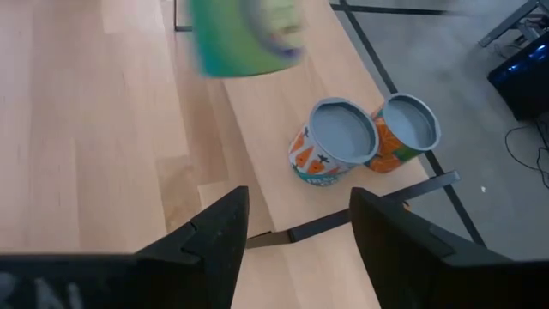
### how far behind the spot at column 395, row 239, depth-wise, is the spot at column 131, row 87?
~34.7 cm

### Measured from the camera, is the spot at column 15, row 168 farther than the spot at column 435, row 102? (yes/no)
no

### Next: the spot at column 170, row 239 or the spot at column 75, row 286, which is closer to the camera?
the spot at column 75, row 286

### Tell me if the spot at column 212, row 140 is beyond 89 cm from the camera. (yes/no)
no

